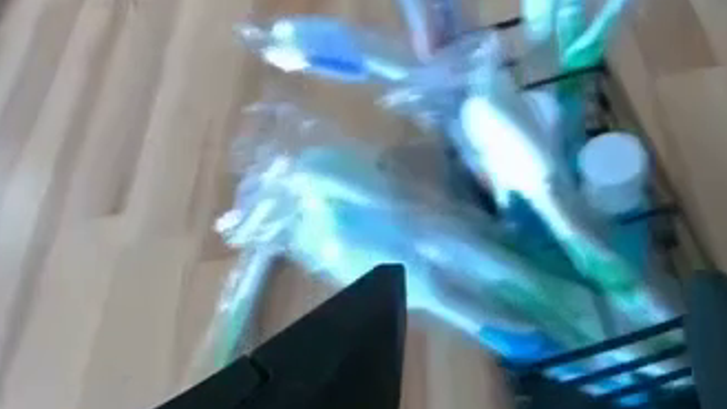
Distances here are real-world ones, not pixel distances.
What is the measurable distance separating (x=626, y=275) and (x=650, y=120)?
171 millimetres

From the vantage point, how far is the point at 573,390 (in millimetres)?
254

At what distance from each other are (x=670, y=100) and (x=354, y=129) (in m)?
0.185

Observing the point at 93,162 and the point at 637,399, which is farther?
the point at 93,162

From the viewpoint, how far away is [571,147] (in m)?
0.263

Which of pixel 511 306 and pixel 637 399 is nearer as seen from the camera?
pixel 511 306

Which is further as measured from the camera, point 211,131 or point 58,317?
point 211,131

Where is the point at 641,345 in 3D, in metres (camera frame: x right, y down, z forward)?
(0.097, 0.050, 0.240)

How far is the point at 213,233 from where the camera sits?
42.4cm

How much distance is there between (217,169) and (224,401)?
15.45 inches

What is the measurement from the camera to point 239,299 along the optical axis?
1.234 ft

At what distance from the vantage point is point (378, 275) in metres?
0.103

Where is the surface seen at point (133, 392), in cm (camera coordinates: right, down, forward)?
(-11.1, 9.2, 37.7)

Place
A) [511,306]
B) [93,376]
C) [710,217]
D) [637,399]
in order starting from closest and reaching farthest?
1. [511,306]
2. [637,399]
3. [710,217]
4. [93,376]

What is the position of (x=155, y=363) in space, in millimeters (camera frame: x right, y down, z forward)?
(-102, 80, 384)

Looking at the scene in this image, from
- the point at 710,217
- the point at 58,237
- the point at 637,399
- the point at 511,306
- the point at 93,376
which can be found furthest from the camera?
the point at 58,237

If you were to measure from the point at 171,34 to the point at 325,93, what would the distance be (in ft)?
0.510

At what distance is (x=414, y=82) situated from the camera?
0.271 meters

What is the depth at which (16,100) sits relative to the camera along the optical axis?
0.558m

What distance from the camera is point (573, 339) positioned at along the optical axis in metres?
0.230

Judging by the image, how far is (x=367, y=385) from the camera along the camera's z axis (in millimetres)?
82

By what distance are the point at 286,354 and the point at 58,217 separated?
42.9 centimetres

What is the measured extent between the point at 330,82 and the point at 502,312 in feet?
0.940
